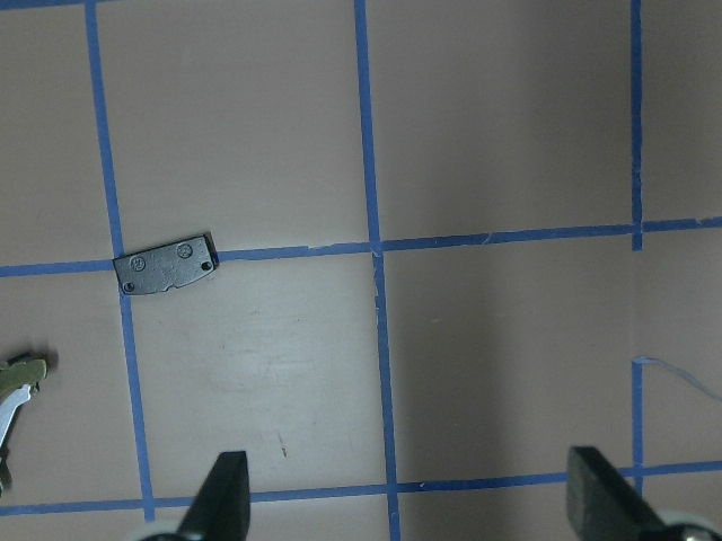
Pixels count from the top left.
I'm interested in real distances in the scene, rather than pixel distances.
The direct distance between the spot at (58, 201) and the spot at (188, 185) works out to 12.3 cm.
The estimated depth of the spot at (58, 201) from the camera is 48.2 cm.
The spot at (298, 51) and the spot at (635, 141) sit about 31.6 cm from each other.
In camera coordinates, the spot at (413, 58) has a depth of 46.7 cm.
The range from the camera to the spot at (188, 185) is 48.0 cm.
